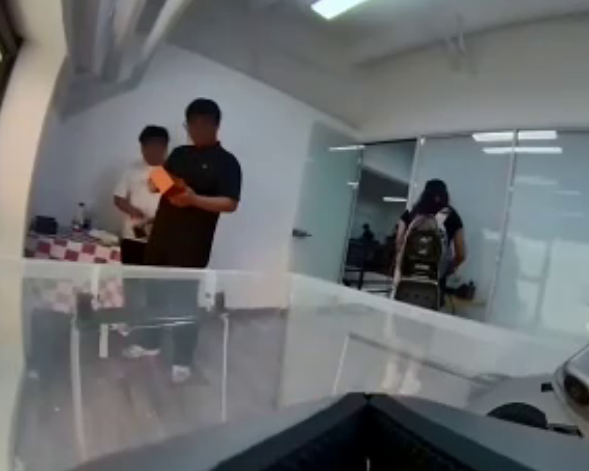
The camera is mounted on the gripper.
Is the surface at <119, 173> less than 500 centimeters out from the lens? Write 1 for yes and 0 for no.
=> 1
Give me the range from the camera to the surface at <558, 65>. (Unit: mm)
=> Approximately 1969 millimeters.
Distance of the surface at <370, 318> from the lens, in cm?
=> Approximately 37.6 centimeters.
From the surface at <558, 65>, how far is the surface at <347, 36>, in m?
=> Approximately 2.274 meters.
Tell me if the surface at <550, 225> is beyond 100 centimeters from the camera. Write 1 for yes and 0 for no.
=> 1
